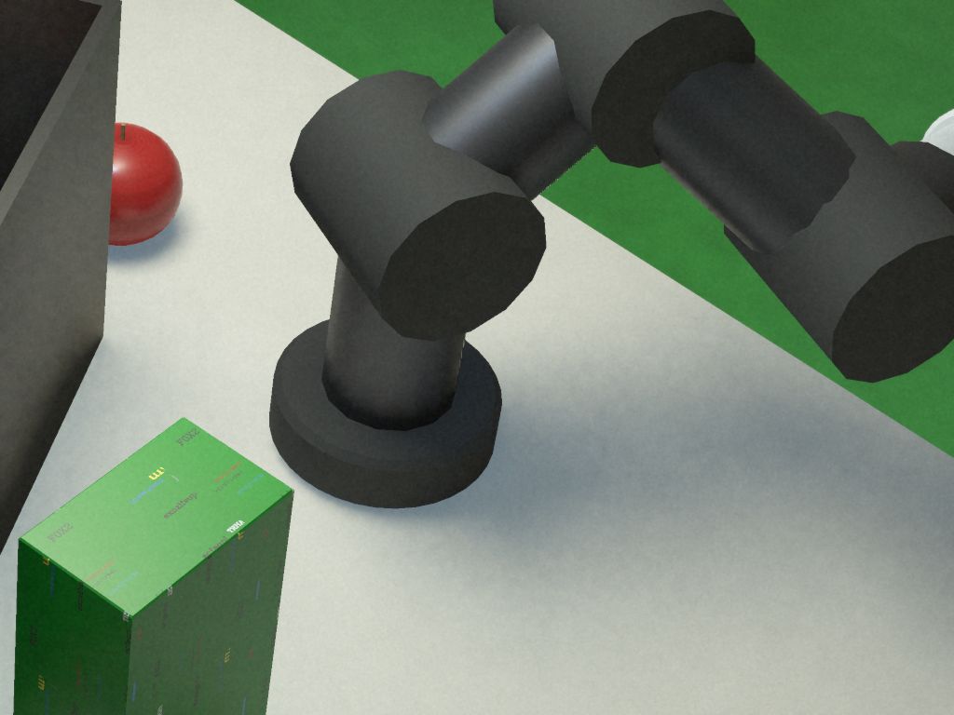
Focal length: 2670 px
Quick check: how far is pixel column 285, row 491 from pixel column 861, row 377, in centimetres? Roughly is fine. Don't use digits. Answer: Thirty-two centimetres.
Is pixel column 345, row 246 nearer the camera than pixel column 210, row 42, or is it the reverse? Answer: Pixel column 345, row 246.
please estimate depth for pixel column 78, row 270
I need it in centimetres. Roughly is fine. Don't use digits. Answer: One hundred thirty-three centimetres.
